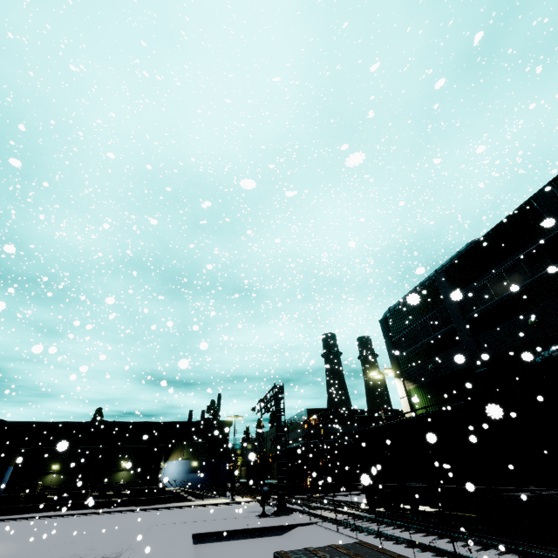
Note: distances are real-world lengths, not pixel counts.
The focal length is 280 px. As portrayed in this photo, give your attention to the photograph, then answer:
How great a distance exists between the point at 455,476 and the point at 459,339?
9.30 metres

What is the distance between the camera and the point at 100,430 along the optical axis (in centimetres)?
4466

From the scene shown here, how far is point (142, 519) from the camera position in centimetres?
2439

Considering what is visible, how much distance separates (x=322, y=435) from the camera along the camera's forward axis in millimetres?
43219

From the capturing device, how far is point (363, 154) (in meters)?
2.36

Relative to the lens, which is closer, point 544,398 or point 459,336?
point 544,398

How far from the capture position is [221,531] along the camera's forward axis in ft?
51.6

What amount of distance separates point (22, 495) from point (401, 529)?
4028 cm

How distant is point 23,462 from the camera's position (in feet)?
113

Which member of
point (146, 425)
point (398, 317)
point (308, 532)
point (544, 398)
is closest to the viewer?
point (544, 398)

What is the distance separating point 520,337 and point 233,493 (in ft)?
114

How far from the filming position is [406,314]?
25.1 metres

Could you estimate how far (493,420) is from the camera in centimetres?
1304

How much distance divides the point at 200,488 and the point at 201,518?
25.7 m

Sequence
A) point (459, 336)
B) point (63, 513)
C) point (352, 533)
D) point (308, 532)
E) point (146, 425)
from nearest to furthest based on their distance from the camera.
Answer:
point (352, 533), point (308, 532), point (459, 336), point (63, 513), point (146, 425)

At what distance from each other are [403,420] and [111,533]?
2040cm

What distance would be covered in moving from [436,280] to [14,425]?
2360 inches

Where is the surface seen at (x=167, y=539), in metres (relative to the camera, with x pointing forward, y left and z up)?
(14.20, 5.66, -13.25)

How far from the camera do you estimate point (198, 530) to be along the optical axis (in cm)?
1614

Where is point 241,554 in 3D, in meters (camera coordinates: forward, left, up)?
(12.89, 1.75, -12.71)

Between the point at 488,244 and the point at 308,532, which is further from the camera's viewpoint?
the point at 488,244

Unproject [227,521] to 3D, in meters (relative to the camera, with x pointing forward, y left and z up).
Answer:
(18.69, 3.42, -16.26)

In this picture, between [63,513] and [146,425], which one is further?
[146,425]
